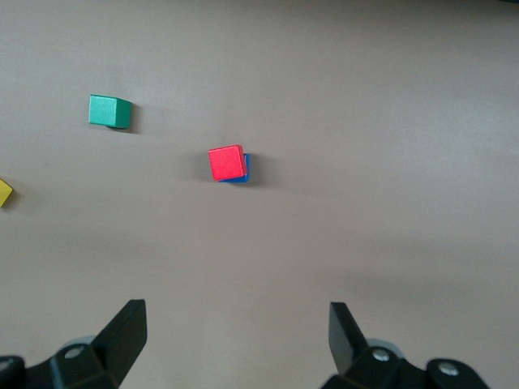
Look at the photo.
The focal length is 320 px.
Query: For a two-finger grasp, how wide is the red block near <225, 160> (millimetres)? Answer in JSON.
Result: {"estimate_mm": 55}
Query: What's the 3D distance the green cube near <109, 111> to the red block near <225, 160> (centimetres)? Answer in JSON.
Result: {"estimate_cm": 23.0}
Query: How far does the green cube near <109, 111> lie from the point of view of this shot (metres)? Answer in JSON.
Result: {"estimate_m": 0.535}
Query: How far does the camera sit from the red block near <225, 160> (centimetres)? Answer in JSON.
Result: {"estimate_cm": 48.8}
